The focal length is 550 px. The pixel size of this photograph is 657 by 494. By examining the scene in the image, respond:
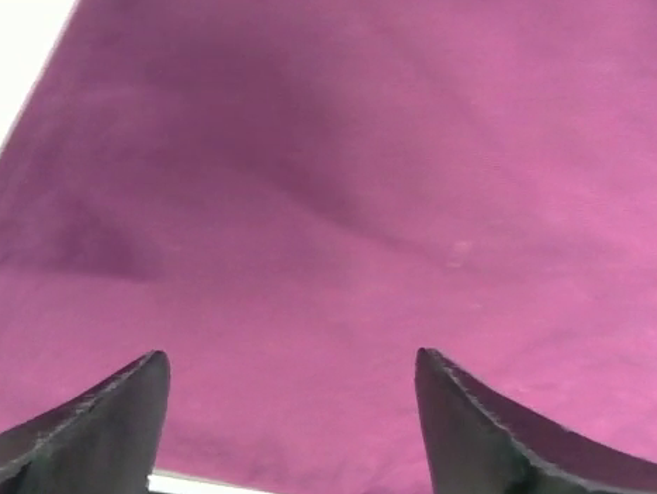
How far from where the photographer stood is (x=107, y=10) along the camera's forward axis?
0.127 metres

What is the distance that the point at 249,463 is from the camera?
25.0 cm

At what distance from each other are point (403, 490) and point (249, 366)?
0.139 m

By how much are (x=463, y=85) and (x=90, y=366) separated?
15.7cm

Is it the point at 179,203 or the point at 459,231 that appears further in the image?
the point at 459,231

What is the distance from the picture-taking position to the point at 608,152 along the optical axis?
177 mm

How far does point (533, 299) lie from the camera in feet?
0.702

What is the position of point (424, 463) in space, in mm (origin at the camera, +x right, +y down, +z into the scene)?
(49, 112, 278)

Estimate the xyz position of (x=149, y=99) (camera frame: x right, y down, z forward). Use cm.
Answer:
(-4.6, -3.8, 14.1)

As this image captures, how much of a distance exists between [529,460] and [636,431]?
10.67 inches

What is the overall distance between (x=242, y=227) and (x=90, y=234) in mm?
45

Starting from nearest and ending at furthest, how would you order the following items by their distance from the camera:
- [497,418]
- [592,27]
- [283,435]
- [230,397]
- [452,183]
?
[497,418]
[592,27]
[452,183]
[230,397]
[283,435]

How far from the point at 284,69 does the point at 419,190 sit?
0.189 ft

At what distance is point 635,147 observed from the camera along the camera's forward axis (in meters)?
0.178

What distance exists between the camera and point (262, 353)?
0.206 m

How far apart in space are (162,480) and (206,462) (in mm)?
23

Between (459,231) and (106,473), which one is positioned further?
(459,231)

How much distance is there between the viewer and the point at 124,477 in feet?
0.364

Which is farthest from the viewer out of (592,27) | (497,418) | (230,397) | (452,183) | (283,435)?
(283,435)

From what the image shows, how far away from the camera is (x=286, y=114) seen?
150 millimetres

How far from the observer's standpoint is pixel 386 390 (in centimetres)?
23.4

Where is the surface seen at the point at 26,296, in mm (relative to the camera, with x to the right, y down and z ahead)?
(-96, 16, 172)

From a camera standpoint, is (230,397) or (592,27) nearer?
(592,27)
